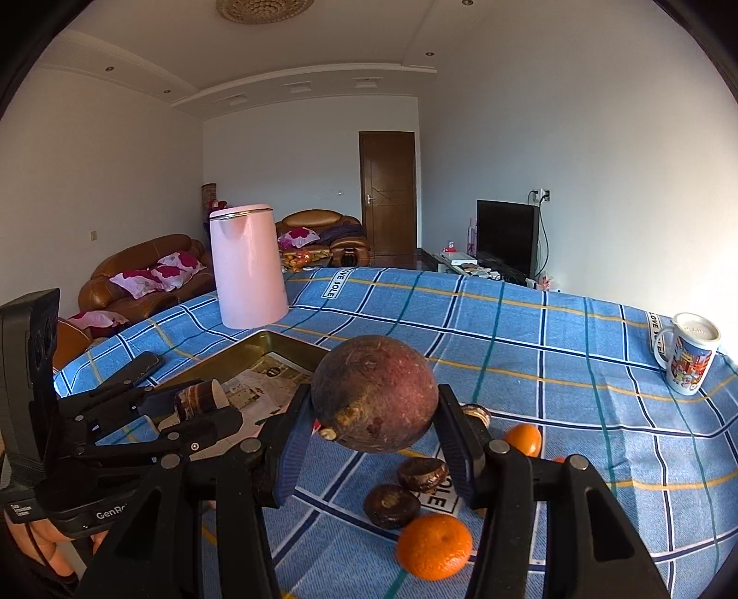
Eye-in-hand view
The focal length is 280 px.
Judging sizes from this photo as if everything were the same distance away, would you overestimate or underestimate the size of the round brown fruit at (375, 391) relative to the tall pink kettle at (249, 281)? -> overestimate
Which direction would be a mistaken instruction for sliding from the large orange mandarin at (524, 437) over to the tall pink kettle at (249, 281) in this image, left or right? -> right
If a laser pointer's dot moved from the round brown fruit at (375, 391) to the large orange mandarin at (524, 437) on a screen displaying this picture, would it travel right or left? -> right
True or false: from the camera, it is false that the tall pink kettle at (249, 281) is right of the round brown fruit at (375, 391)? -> true
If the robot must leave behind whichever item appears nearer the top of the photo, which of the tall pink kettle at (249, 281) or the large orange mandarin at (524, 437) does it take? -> the large orange mandarin
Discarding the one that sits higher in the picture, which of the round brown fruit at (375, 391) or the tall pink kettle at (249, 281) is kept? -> the round brown fruit
